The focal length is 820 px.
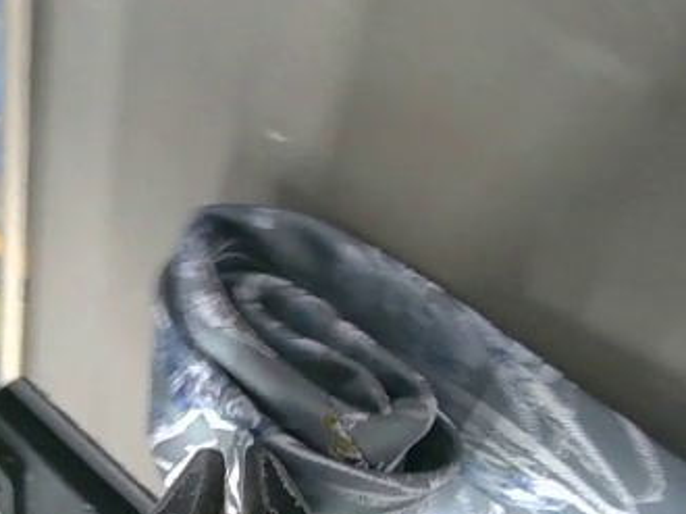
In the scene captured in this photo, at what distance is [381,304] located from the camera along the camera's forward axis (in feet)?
0.52

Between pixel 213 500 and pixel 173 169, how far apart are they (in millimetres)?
98

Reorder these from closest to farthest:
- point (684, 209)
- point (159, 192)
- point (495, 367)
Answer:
point (684, 209) → point (495, 367) → point (159, 192)

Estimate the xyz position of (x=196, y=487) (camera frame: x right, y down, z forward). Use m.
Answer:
(-0.021, 0.033, 0.114)

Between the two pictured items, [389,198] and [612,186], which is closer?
[612,186]

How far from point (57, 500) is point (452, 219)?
0.748 ft

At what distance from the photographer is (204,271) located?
148 millimetres

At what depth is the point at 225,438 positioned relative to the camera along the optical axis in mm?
138

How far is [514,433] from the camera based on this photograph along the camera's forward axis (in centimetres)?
14.6

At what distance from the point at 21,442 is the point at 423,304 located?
21.6 cm

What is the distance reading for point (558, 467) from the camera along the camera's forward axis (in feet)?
0.47

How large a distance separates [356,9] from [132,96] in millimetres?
67

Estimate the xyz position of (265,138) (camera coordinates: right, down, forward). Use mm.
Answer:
(-16, -24, 170)

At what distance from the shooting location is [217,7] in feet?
0.54

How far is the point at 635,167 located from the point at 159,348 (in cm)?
8.4

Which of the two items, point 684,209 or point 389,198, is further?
point 389,198

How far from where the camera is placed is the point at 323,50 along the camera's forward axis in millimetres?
153

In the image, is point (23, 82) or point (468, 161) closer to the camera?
point (468, 161)

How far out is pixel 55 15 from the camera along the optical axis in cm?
19.5

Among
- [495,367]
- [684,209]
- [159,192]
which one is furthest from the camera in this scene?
[159,192]

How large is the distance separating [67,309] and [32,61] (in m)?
0.08

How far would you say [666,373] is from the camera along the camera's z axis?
13.6 cm

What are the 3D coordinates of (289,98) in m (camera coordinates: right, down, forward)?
(-0.011, -0.030, 0.162)
